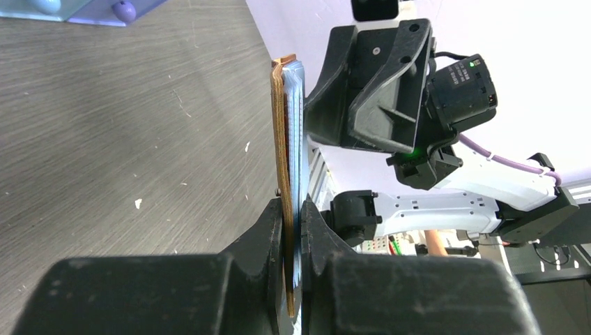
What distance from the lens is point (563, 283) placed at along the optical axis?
3.901 metres

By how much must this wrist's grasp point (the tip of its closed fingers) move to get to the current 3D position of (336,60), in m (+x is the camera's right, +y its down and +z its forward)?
(0.035, -0.102, 0.085)

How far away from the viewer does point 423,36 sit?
0.213m

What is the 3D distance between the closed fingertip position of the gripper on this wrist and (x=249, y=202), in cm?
31.6

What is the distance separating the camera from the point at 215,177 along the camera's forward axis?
15.66 inches

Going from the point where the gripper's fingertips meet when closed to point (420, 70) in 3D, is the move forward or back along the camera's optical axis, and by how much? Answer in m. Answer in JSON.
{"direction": "forward", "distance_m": 0.072}

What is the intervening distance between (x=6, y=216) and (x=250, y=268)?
0.218 meters

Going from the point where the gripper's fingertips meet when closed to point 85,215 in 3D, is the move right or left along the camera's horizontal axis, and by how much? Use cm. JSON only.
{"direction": "left", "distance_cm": 16.5}

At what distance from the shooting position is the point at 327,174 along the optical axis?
839mm

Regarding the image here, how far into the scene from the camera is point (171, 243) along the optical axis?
0.306 m

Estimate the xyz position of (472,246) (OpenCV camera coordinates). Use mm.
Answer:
(593, 263, 1002)

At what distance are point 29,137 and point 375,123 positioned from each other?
0.248 m

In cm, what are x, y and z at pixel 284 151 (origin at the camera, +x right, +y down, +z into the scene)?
(-0.4, -0.6, 10.7)

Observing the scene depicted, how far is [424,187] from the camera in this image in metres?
0.364

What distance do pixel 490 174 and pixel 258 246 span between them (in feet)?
1.290

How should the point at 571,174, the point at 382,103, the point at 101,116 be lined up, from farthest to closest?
the point at 571,174, the point at 101,116, the point at 382,103

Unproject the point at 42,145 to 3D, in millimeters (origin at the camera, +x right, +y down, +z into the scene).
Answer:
(-190, -17, 224)

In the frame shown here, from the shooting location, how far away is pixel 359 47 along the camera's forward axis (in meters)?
0.248

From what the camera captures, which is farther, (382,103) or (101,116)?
(101,116)

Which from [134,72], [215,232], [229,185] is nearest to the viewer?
[134,72]

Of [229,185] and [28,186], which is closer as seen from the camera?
[28,186]

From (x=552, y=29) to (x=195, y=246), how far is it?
2.495 feet

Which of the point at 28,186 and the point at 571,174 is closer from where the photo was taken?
the point at 28,186

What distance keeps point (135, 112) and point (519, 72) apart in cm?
73.3

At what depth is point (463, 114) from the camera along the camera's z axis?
0.286 m

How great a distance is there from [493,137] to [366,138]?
0.668 metres

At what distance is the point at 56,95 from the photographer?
243mm
